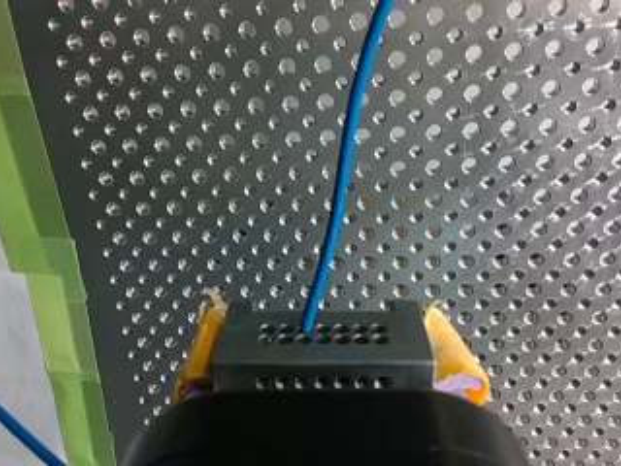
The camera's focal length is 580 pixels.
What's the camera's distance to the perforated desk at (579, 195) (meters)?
0.336 m
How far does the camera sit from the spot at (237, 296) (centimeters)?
38.8 cm
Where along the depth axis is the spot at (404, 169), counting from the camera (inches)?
13.4 in
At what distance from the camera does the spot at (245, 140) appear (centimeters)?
34.5 cm
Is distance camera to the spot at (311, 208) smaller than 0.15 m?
no
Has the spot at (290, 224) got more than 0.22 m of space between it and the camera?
yes
